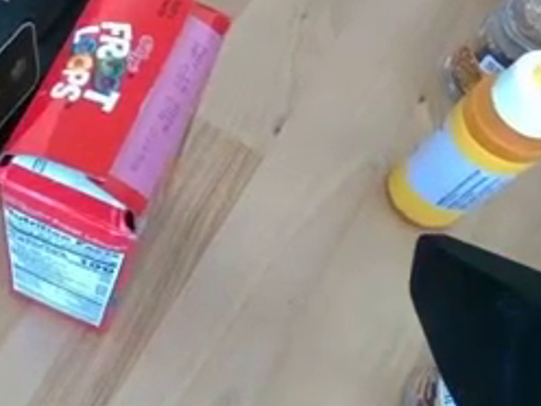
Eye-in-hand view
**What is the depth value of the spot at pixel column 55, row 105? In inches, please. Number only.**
6.7

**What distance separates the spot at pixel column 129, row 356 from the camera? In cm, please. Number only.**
27.5

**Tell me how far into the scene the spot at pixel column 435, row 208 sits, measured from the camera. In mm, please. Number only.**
315

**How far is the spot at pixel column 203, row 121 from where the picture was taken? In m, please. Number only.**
0.325

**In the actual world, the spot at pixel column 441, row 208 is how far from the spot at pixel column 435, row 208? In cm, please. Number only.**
0.3

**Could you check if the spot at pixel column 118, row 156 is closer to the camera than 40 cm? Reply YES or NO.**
YES

